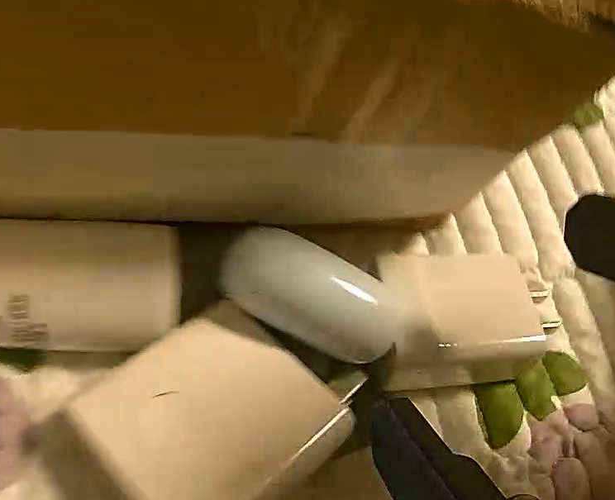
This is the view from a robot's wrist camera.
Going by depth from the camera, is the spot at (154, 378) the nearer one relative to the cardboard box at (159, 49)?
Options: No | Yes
No
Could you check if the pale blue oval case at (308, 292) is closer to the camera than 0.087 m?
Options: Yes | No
No
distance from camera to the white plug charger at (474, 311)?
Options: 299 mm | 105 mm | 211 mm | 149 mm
149 mm
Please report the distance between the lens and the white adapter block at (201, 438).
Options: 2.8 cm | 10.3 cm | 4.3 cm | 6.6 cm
10.3 cm
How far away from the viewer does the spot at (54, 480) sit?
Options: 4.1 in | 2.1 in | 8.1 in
4.1 in
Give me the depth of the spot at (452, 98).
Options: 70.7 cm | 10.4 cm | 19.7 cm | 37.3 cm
10.4 cm
